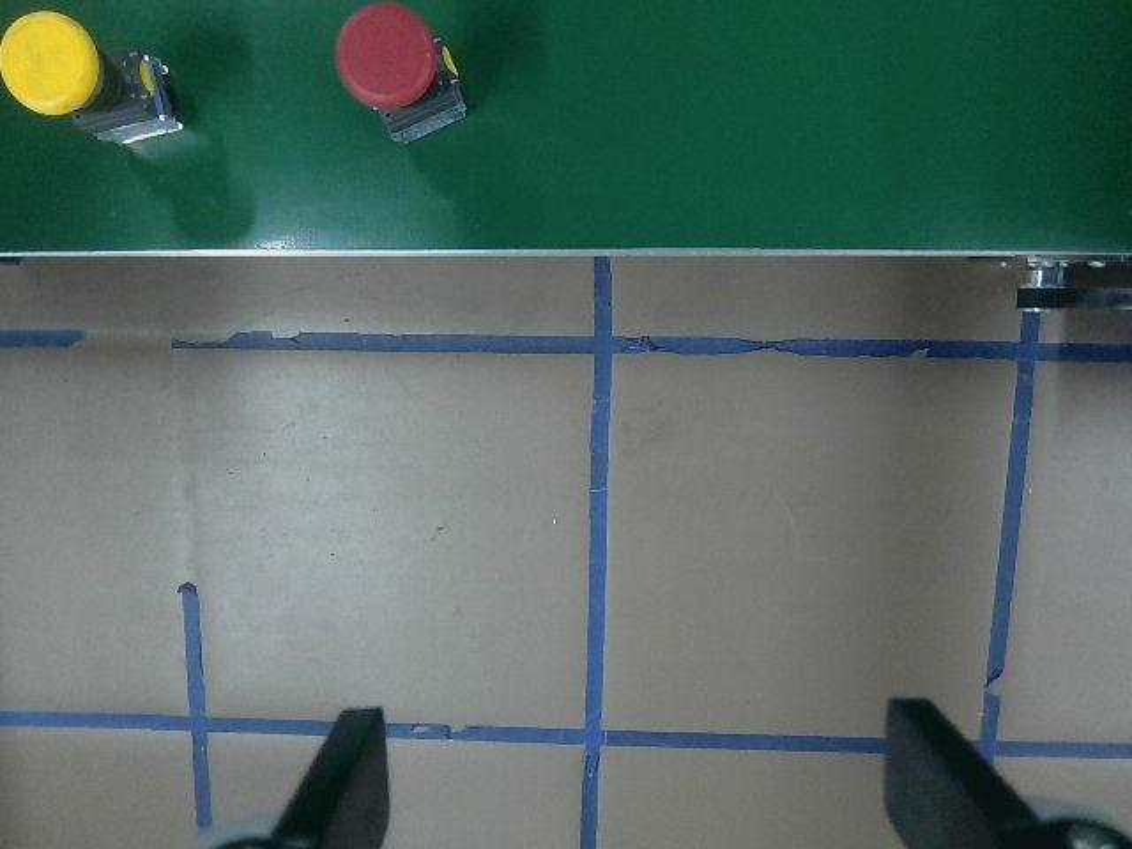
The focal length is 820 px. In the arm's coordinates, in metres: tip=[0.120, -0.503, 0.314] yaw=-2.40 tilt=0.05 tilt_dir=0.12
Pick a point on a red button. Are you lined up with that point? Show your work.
Red button: pixel (386, 52)
Where the gripper would land: (612, 477)
Error right in the image ≈ -0.087 m
Error up in the image ≈ 0.192 m
Image right, in the arm's axes = (cos(yaw), sin(yaw)) = (cos(-2.40), sin(-2.40)) = (-0.737, -0.675)
Image up, in the arm's axes = (-sin(yaw), cos(yaw)) = (0.675, -0.737)
Move = error right × image right + error up × image up = -0.087 × (-0.737, -0.675) + 0.192 × (0.675, -0.737) = (0.194, -0.083) m
Goal = tip + move = (0.120, -0.503) + (0.194, -0.083) = (0.314, -0.586) m
Distance to move = √(0.194² + (-0.083)²) = 0.211 m
Lined up (within 0.02 m)? 0.211 ≥ 0.02, so no
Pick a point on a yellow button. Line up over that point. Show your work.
Yellow button: pixel (48, 57)
Where the gripper would land: (612, 477)
Error right in the image ≈ -0.223 m
Error up in the image ≈ 0.195 m
Image right, in the arm's axes = (cos(yaw), sin(yaw)) = (cos(-2.40), sin(-2.40)) = (-0.737, -0.675)
Image up, in the arm's axes = (-sin(yaw), cos(yaw)) = (0.675, -0.737)
Move = error right × image right + error up × image up = -0.223 × (-0.737, -0.675) + 0.195 × (0.675, -0.737) = (0.296, 0.007) m
Goal = tip + move = (0.120, -0.503) + (0.296, 0.007) = (0.416, -0.496) m
Distance to move = √(0.296² + 0.007²) = 0.296 m
Lined up before the move (within 0.02 m)? 0.296 ≥ 0.02, so no
